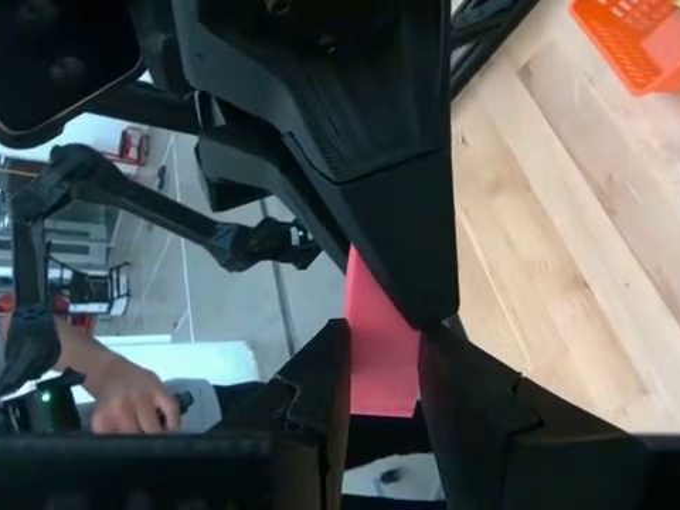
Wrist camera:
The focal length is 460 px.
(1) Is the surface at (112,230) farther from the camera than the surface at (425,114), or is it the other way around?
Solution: surface at (112,230)
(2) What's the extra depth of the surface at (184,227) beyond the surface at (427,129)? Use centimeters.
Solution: 57.8
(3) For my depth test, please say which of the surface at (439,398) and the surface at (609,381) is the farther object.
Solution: surface at (609,381)
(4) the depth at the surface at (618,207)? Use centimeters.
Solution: 39.0
